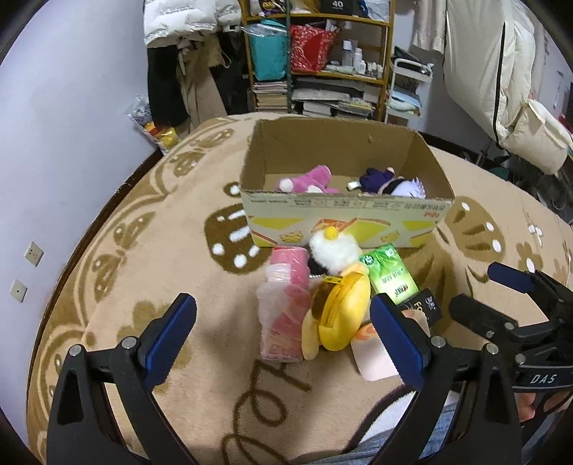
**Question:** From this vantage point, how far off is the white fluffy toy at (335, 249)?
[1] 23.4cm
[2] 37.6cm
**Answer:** 1

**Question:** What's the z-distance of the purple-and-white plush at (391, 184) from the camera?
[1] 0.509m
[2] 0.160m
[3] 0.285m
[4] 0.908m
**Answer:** 3

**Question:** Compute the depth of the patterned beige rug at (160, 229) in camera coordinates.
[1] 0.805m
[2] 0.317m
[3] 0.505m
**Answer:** 2

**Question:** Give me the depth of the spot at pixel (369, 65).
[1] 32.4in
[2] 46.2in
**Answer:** 1

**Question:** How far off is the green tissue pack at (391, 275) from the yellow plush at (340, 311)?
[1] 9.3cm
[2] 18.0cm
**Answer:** 1

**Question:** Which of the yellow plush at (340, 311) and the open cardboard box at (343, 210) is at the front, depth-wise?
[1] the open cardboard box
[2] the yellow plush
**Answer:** 2

